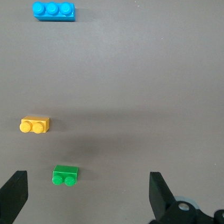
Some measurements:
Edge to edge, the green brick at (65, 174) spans 6.5 cm.
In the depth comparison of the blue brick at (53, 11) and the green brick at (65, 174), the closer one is the blue brick.
